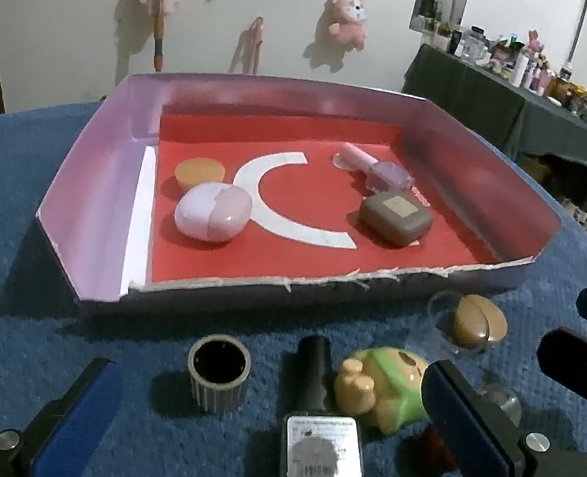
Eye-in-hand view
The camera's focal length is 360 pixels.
**Report the depth value at the spot at pixel x=184, y=191.**
Roughly 0.262 m.

**Depth order question: does the point at x=319, y=434 come after the spot at pixel x=500, y=64 going away from the camera? Answer yes or no.**
No.

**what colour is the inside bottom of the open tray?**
Red, with a white curved mark

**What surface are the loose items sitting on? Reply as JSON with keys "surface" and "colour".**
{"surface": "fabric-like", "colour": "dark blue"}

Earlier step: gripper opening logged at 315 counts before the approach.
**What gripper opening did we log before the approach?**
315 counts

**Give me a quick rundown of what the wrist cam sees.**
An open box or tray holds a few small rounded objects, with more small items scattered in front of it. Dark gripper parts show at the lower and right edges. The background has some pinkish items along the top and a cluttered dark surface at the upper right.

**From this vantage point, how far off is the spot at pixel x=197, y=86?**
Depth: 0.312 m.

